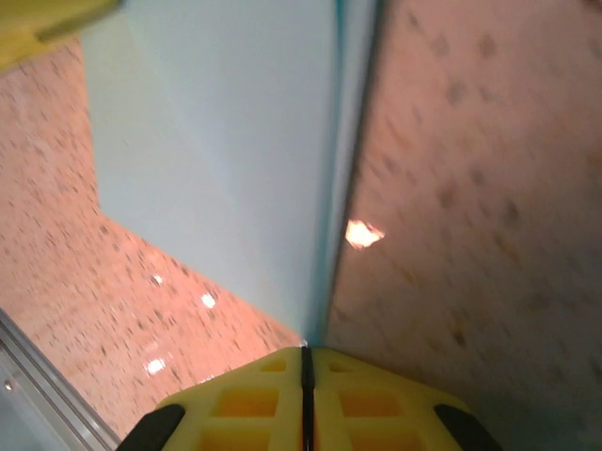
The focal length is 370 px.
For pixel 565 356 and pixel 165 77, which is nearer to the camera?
pixel 565 356

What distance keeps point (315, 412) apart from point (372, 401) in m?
0.015

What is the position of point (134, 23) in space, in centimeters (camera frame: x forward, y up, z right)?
(9.3, 5.3, -4.3)

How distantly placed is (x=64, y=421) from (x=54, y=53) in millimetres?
259

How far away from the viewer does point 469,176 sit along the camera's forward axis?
0.194 feet

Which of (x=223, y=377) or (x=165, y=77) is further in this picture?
(x=165, y=77)

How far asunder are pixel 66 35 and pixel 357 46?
3.05 inches

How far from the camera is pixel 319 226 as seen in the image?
7.9 centimetres

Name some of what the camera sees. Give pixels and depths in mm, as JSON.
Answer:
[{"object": "paper", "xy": [236, 141], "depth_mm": 86}]

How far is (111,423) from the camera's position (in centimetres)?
20.1

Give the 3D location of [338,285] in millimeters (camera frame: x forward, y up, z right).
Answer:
(82, -12, 8)

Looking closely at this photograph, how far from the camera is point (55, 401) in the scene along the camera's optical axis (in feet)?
0.850

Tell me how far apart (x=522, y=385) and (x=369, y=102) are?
0.187 feet

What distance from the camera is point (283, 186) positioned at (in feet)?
0.268

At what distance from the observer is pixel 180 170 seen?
0.330 ft

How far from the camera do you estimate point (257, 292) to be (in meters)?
0.098

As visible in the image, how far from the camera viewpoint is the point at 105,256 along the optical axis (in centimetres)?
14.3
